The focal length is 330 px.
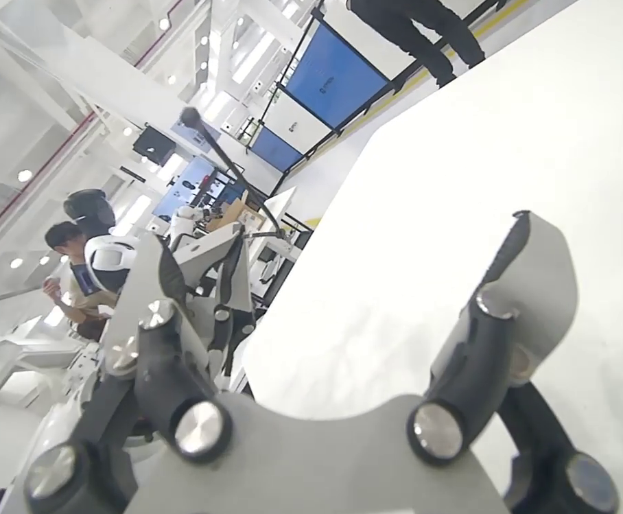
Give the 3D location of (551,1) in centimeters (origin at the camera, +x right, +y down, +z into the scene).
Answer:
(130.9, -139.0, 141.6)

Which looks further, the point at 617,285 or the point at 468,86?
the point at 468,86

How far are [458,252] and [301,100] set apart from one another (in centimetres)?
406.2

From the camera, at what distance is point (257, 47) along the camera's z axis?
501.7 centimetres

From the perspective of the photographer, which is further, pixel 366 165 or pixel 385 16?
pixel 385 16

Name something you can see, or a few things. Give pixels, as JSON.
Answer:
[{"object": "zip tie", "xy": [214, 143]}]

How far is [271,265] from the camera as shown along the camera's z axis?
311.6 cm

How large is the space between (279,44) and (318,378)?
6.155 m

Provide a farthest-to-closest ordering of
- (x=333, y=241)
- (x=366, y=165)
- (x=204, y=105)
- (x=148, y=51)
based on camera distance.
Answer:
(x=204, y=105) > (x=148, y=51) > (x=366, y=165) > (x=333, y=241)

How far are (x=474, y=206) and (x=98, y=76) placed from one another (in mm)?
4156

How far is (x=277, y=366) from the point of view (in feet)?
1.548

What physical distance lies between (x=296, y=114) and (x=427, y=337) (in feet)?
14.297

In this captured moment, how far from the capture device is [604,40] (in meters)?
0.237

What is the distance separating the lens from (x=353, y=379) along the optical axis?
31.3cm

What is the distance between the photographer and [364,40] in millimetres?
2579

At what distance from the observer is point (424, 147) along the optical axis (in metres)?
0.430

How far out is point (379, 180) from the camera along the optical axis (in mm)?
510

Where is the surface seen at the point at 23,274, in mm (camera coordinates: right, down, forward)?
(-4731, 235, 5433)
